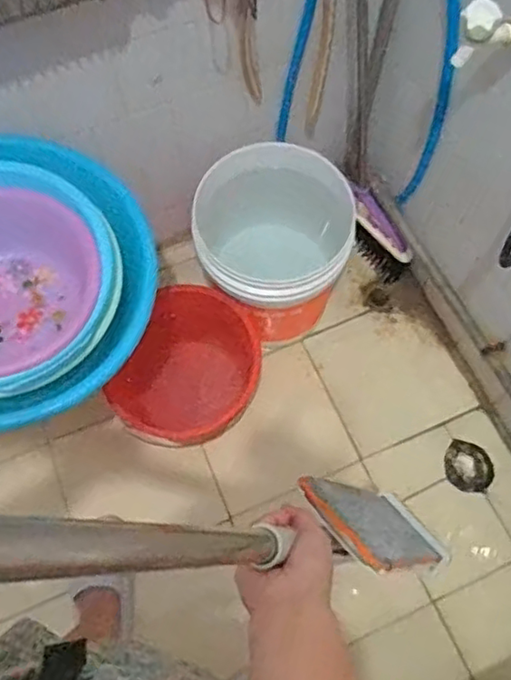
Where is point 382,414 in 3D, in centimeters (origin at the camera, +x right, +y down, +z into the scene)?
(30.0, 17.4, 145.3)

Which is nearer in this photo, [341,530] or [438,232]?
[341,530]

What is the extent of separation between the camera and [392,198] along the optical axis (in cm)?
132.2

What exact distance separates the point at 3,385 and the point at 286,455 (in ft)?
2.244

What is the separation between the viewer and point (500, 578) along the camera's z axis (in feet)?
4.147

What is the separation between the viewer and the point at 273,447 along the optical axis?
1360mm

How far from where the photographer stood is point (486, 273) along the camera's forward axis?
45.29 inches

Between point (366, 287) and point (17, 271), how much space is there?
809mm

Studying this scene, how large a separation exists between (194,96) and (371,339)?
2.261 feet

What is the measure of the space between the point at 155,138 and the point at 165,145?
0.097ft

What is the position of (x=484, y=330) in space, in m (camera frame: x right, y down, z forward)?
(0.453, -0.018, 1.215)

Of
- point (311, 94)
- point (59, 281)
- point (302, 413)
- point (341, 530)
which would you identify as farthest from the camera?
point (302, 413)

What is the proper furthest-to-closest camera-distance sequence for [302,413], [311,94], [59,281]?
[302,413] → [311,94] → [59,281]

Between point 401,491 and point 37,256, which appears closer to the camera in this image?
point 37,256

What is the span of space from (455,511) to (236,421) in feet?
1.629

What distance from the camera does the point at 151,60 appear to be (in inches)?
39.70

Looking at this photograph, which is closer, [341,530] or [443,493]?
[341,530]

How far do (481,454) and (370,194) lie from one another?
0.620 metres

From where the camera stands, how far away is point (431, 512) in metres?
1.271

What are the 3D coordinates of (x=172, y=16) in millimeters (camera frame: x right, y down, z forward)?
(-132, -515, 959)

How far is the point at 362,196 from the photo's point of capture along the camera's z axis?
1.379 meters

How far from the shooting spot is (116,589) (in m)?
1.149

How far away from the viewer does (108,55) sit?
967 mm
